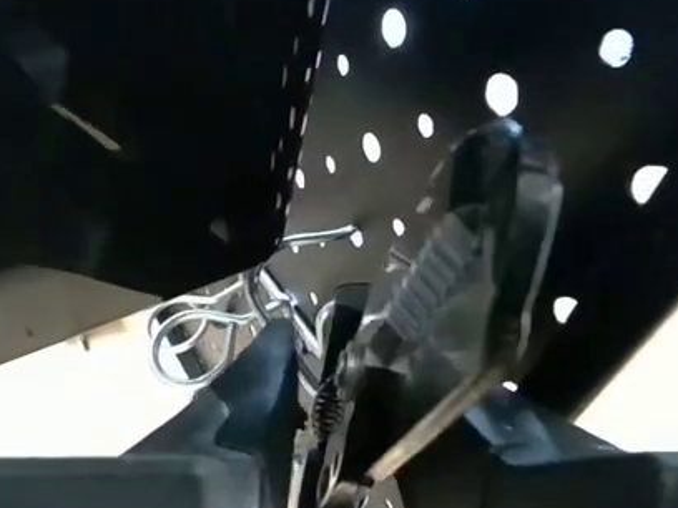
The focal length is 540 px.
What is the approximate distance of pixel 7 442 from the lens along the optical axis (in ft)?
1.073

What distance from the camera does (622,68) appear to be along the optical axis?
2.76 inches

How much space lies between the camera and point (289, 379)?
0.278 ft

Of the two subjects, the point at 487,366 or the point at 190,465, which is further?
the point at 487,366

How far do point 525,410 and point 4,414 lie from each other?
0.376m

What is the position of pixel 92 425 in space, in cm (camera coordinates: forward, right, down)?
(34.6, -16.5, 11.5)

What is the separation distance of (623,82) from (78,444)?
366 millimetres

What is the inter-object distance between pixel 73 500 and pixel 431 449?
5.2 centimetres

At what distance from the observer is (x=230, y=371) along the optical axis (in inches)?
3.11

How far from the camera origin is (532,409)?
0.070 m

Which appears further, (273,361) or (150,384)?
(150,384)

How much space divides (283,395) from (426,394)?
21 millimetres

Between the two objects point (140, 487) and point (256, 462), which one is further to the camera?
point (256, 462)

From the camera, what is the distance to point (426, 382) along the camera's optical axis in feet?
0.216

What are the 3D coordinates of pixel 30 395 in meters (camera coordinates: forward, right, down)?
(0.351, -0.212, 0.098)

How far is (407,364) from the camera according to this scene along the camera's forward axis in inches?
2.74

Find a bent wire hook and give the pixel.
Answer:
(203, 329)

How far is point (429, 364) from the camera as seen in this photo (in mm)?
65
